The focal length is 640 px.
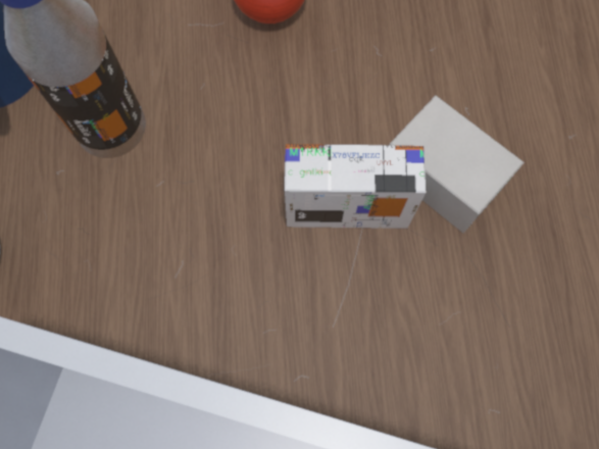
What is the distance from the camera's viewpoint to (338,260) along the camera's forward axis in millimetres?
458

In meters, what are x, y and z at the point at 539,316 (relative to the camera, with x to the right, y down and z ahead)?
(0.168, 0.065, 0.445)

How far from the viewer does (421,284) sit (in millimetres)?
452

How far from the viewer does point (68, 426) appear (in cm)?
41.9

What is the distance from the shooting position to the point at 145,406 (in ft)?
1.389

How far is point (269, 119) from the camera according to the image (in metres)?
0.493

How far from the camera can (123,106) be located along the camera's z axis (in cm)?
44.0

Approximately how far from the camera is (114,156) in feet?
1.582

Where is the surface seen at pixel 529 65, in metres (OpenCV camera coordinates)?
(0.182, -0.125, 0.507)

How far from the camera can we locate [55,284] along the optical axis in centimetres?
45.3

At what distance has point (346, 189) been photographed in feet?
1.300
